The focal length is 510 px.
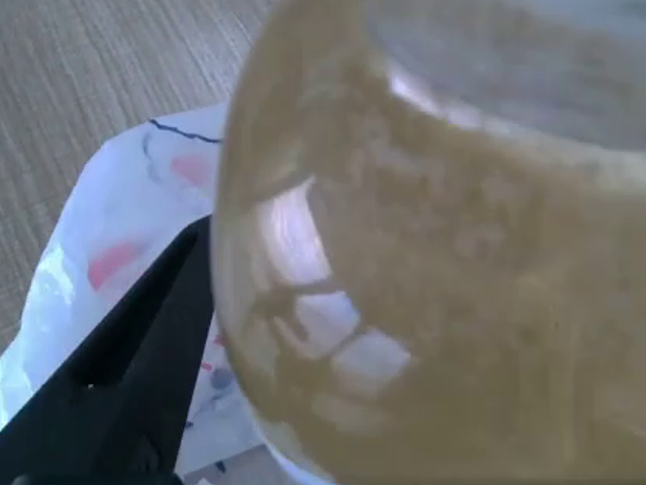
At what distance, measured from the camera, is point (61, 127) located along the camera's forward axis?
22.9cm

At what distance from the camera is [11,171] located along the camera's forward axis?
0.221 meters

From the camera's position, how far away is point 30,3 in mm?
262

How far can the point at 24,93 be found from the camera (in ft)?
0.783

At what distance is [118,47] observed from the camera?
0.809ft

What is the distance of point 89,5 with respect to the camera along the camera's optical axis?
0.259m

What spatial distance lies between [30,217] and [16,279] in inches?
1.01

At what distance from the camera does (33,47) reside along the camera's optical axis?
250mm

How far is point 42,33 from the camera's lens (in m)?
0.253

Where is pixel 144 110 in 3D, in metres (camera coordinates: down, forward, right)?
(-0.057, 0.229, -0.075)

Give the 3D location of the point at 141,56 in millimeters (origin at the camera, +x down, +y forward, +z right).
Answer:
(-84, 243, -81)

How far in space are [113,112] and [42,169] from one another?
0.121 feet

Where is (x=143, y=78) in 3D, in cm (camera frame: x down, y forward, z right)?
(-7.3, 23.7, -7.8)

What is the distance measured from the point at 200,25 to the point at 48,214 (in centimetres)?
11.0

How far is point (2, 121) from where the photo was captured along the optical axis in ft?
0.763
